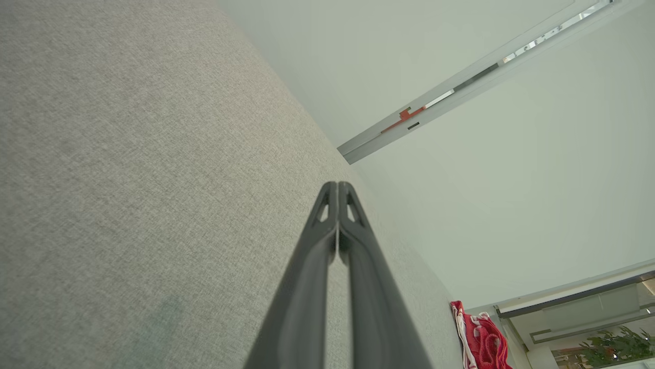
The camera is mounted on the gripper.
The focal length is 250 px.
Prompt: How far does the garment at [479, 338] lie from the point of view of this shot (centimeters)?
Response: ~53.1cm.

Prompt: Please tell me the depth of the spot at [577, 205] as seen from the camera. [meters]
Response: ~0.781m.

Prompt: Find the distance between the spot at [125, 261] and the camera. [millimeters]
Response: ~141mm.

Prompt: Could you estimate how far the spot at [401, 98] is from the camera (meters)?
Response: ~0.690m.

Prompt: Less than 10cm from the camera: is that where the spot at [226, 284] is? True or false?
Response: False.

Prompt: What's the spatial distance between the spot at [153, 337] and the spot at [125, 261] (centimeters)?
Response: ~4.7cm.

